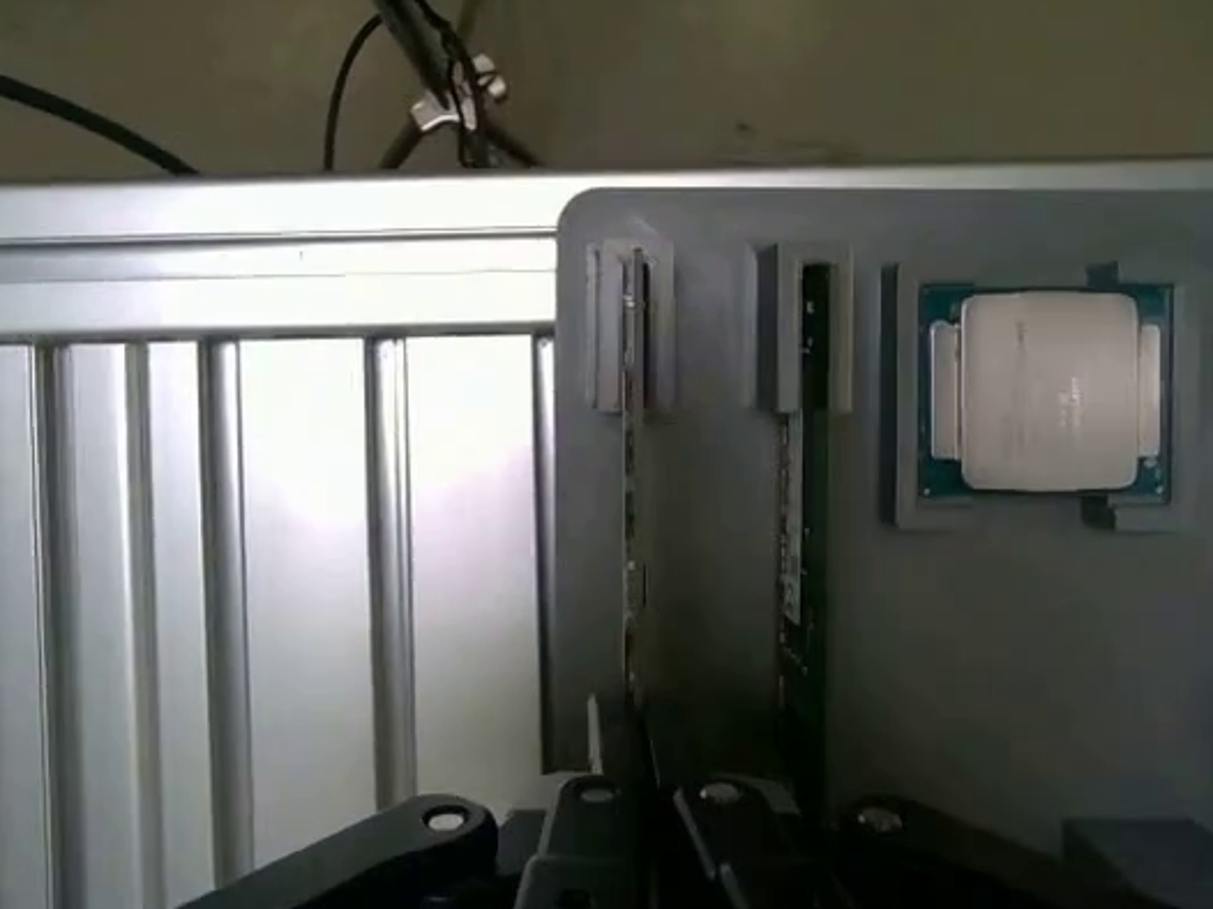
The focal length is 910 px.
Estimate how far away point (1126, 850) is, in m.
0.195
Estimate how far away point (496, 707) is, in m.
0.215
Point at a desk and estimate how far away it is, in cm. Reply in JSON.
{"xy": [176, 580], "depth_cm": 21.6}
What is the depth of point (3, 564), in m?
0.216
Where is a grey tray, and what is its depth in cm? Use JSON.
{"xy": [1031, 695], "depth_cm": 20.5}
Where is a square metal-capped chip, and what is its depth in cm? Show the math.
Position in the image: (1045, 391)
Edge pixels: (923, 391), (1165, 391)
Apparent span = 1165 - 923 = 242 px
Physical span ≈ 5.2 cm
Depth = focal length * physical span / apparent span = 910 * 5.2 / 242 = 19.6 cm
